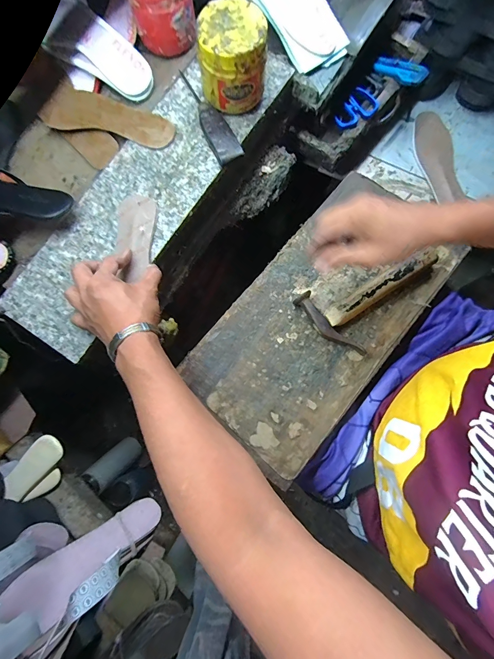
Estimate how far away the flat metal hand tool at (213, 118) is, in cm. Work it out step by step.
Opposite edges: (180, 71), (230, 161)
Real span across the line of sight ~ 16.0 cm
Apparent span = sqrt((230 - 180)**2 + (161 - 71)**2) = 103 px
Focal length ~ 320 px
Distance from the camera = focal length * real span / apparent span = 320 * 16.0 / 103 = 49.7 cm
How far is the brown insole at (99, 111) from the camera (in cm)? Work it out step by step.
Opposite edges: (46, 103), (169, 145)
Real span across the line of sight ~ 20.6 cm
Apparent span = sqrt((169 - 46)**2 + (145 - 103)**2) = 130 px
Distance from the camera = focal length * real span / apparent span = 320 * 20.6 / 130 = 50.7 cm
